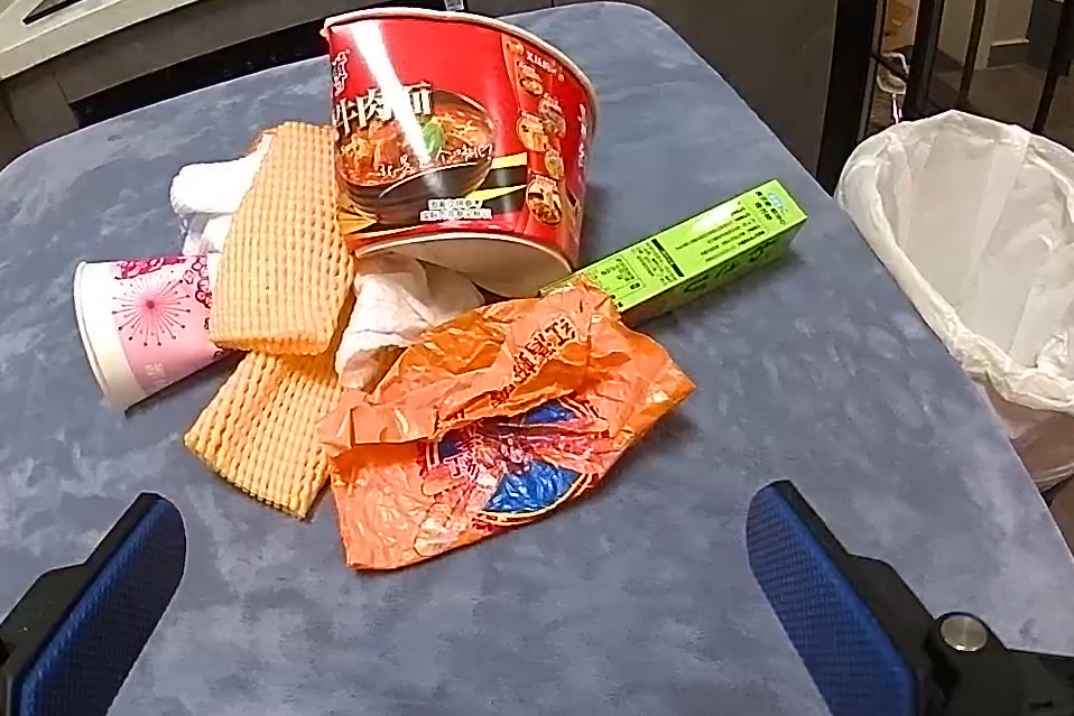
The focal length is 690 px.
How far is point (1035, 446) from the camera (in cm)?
27.2
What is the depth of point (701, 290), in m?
0.324
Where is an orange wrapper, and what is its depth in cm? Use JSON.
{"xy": [510, 409], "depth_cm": 26.9}
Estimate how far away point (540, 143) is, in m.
0.292
